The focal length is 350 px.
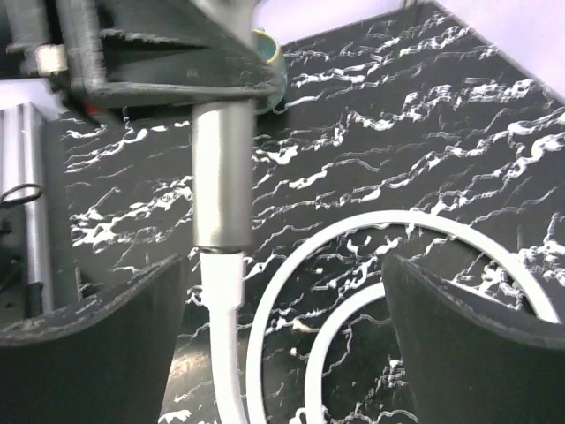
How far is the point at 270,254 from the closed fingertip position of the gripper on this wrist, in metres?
0.25

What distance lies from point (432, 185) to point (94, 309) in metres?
0.42

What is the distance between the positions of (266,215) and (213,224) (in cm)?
25.6

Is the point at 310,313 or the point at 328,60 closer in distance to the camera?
the point at 310,313

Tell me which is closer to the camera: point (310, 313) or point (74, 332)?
point (74, 332)

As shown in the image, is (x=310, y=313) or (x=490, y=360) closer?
(x=490, y=360)

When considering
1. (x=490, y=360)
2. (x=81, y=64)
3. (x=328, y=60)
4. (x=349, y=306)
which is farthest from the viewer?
(x=328, y=60)

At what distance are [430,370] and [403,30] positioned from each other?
2.175 feet

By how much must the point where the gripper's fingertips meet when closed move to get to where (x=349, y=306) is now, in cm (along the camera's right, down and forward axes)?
(6.6, 7.3, 20.2)

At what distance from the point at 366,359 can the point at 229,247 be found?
0.23 metres

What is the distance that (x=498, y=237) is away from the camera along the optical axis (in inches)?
15.55

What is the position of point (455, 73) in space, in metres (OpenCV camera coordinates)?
(0.269, -0.226, 0.545)

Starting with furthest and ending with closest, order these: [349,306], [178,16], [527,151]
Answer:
[527,151] → [349,306] → [178,16]

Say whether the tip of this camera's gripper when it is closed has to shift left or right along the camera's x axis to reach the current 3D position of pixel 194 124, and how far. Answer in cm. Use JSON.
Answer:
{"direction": "left", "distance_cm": 4.2}

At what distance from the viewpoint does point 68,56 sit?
127mm

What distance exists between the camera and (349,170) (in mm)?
457

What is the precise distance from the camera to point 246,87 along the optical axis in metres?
0.16

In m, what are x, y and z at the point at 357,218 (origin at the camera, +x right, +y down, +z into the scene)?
(0.084, 0.003, 0.408)

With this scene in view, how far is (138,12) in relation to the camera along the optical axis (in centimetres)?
14.5

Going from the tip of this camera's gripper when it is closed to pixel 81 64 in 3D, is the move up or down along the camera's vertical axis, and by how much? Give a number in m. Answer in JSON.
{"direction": "up", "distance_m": 0.076}

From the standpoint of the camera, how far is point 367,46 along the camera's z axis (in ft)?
1.95

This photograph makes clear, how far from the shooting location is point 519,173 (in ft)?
1.44

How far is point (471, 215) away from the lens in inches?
16.17

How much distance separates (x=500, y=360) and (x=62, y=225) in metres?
0.50

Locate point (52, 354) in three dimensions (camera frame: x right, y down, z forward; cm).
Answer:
(-4.6, 2.7, 6.7)

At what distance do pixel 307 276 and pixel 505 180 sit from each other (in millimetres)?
283

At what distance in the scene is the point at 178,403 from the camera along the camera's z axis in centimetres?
32.4
